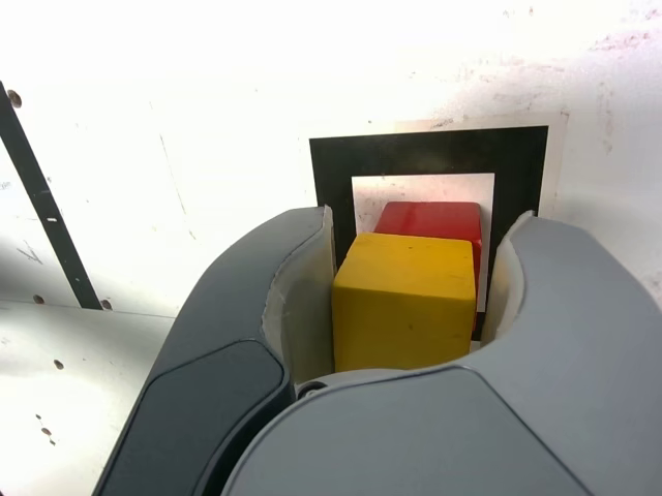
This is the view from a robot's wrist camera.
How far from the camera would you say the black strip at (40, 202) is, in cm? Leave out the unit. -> 24.9
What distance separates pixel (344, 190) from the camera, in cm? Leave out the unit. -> 18.8
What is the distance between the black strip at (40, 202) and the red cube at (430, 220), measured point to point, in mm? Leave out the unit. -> 237
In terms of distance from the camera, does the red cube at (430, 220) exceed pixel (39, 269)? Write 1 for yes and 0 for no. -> 0
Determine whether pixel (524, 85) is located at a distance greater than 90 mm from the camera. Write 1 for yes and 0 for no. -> 1
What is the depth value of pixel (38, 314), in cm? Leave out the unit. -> 30.4
